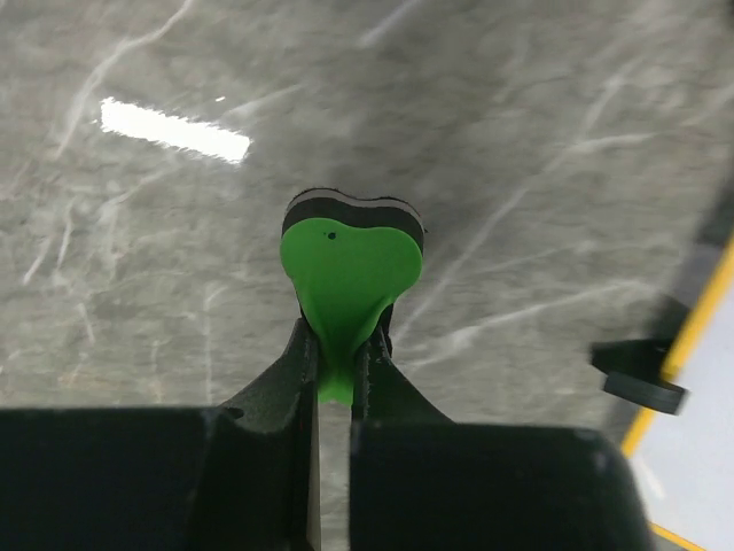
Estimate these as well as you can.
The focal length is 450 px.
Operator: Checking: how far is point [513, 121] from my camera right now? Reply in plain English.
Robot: It's about 153 millimeters away.
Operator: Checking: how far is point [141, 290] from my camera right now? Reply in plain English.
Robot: It's about 175 millimeters away.
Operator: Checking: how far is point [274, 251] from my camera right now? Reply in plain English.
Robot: It's about 172 millimeters away.
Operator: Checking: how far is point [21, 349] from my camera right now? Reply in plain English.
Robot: It's about 185 millimeters away.
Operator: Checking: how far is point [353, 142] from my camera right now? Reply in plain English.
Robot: It's about 151 millimeters away.
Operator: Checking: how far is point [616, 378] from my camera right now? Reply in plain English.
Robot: It's about 203 millimeters away.
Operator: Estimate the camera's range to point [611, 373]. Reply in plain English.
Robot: Roughly 205 millimeters from the viewpoint.
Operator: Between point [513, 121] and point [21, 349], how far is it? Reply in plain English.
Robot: They're about 213 millimeters apart.
